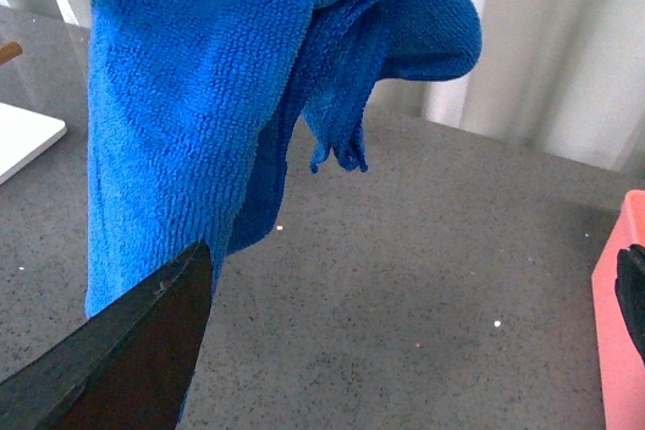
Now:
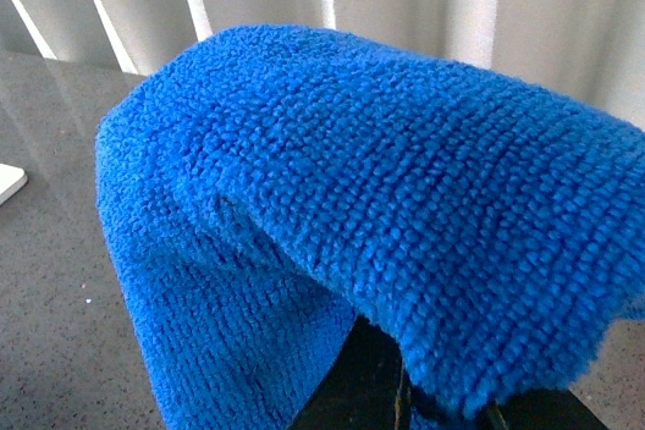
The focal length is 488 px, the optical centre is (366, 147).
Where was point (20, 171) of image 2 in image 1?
[61, 123]
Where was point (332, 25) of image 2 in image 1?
hidden
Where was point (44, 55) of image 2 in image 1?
[67, 20]
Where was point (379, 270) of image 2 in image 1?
moved
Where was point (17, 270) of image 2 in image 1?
[67, 204]
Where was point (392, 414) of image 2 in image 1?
on the gripper
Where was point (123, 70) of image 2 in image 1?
hidden
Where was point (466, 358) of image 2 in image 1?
on the gripper
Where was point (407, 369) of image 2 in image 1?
on the gripper
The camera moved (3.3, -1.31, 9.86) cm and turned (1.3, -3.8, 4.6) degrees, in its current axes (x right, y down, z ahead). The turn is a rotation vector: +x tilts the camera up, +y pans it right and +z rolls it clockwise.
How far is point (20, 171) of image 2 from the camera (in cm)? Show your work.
Match in image 1: (61, 123)
Lens distortion: small
Corrected for the turn = (61, 123) rotated by (-1.3, 3.8, -4.6) degrees = (104, 157)
Disparity in x = 104 − 20 = 84 px
Pixels from centre = 104 − 366 = -262 px
Depth = (focal length × move right − pixels from centre × move ahead) / disparity = (488 × 3.3 − (-262) × 9.86) / 84 = (1610.4 − (-2583.32)) / 84 = 4193.72 / 84 = 49.9 cm
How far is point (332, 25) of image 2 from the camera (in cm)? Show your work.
Match in image 1: hidden, so can't triangulate
Depth ≈ 50.8 cm
